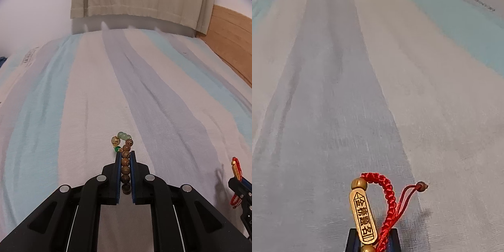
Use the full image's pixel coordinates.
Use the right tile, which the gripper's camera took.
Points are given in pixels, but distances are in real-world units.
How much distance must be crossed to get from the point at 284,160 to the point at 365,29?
334 millimetres

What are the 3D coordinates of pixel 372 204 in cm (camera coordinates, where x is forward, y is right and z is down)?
(17.3, -0.4, 5.6)

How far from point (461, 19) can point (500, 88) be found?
0.28 meters

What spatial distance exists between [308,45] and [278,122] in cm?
23.9

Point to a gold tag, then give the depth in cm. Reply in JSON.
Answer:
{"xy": [363, 215], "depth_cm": 11.2}

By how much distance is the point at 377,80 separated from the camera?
0.990 feet

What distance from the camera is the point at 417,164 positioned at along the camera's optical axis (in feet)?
0.64

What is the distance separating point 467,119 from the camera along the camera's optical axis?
8.97 inches

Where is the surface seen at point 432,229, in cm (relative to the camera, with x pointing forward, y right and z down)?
(15.3, 3.7, 6.7)

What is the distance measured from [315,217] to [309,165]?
53 mm

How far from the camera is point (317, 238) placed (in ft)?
0.52

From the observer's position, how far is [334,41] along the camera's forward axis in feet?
1.44

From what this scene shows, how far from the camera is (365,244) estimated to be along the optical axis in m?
0.10

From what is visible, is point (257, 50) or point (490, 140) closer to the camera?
point (490, 140)

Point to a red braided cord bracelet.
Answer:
(387,219)

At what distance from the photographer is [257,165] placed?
0.719 ft

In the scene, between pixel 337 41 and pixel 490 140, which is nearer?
pixel 490 140

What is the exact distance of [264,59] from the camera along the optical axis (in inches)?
17.52
